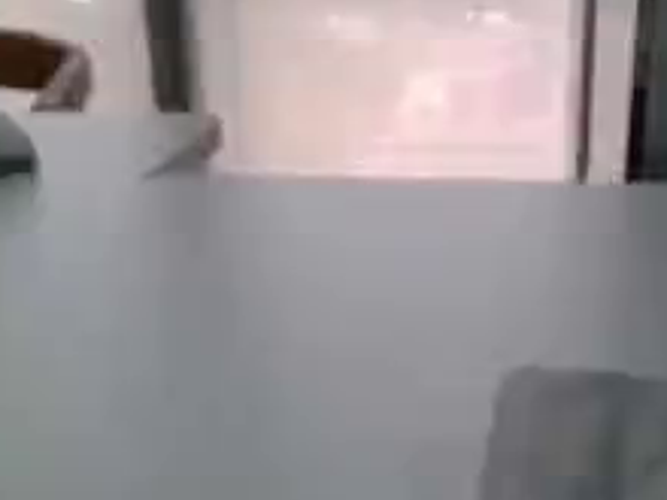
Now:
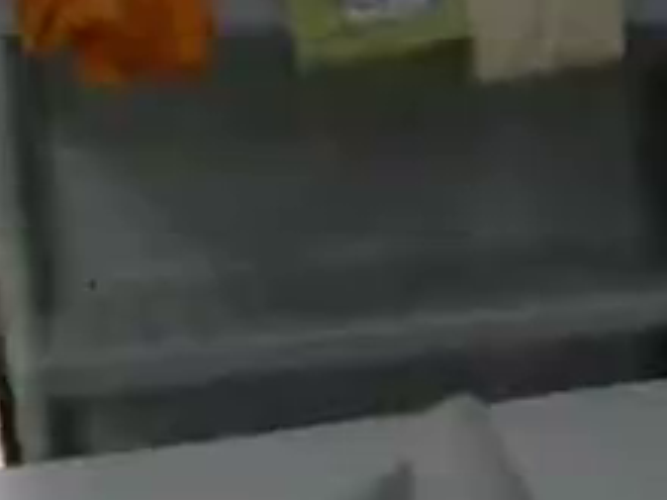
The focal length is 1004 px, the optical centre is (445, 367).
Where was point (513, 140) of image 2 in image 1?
out of view
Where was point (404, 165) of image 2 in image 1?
out of view
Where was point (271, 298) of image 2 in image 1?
out of view
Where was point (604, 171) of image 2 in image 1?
out of view
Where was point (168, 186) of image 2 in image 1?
out of view
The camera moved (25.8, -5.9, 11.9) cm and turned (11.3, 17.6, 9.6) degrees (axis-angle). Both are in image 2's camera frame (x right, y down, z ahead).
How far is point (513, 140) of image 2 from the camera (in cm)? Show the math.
Same point in image 1: out of view, so can't triangulate
Depth by eye ≈ 151.8 cm
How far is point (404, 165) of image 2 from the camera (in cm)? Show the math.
Same point in image 1: out of view, so can't triangulate
Depth by eye ≈ 147.7 cm
